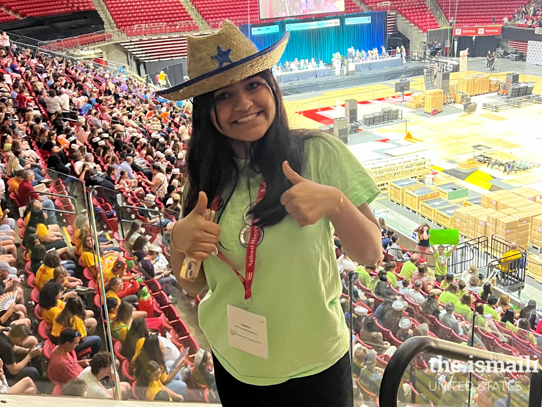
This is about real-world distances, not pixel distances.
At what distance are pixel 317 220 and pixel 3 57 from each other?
12.9 m

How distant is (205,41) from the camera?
132 cm

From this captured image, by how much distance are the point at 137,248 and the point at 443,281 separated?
180 inches

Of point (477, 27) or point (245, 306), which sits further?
point (477, 27)

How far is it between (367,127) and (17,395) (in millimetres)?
16785

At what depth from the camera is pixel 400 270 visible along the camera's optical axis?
6891 mm

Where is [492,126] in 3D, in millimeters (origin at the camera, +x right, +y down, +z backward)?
(6554, -2265, -17392)

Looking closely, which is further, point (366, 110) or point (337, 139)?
point (366, 110)

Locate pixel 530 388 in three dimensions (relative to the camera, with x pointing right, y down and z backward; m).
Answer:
(0.80, 0.57, -1.81)

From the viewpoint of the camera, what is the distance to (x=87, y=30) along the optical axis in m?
21.1

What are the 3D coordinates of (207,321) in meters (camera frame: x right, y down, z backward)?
(-0.15, 0.27, -1.37)

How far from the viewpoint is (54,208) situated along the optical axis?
10.2 feet

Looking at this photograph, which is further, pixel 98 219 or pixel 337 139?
pixel 98 219

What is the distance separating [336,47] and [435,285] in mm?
21871

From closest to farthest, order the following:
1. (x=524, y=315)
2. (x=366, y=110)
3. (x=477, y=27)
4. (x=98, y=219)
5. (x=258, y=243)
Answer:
1. (x=258, y=243)
2. (x=98, y=219)
3. (x=524, y=315)
4. (x=366, y=110)
5. (x=477, y=27)

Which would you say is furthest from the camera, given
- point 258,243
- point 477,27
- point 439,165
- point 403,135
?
point 477,27

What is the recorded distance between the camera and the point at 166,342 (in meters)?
2.54

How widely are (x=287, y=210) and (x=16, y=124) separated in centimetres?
729

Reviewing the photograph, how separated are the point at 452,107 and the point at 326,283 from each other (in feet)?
65.8

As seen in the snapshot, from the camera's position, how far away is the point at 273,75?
1.34m

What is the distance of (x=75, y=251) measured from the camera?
9.17 ft

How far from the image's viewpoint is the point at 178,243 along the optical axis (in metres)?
1.32

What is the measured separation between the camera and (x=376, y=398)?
2307 millimetres
